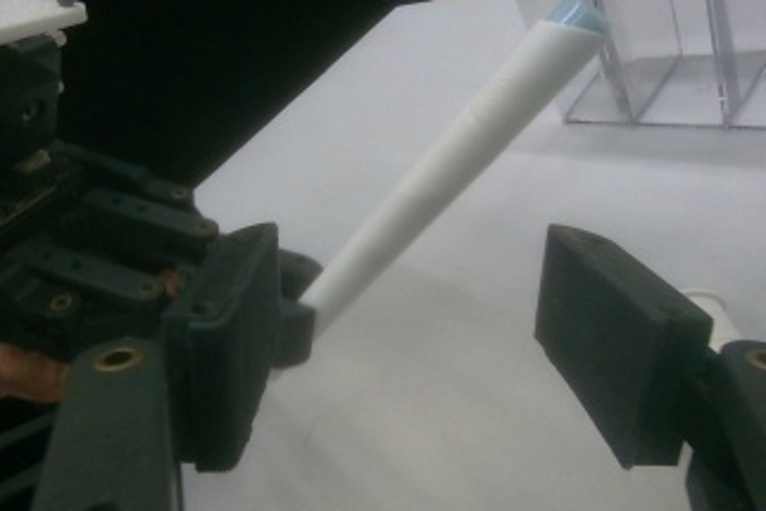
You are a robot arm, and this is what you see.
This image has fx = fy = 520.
Question: From end to end, how long is the white tube located at (557, 46) (inches)? Digits only.
Answer: 3.9

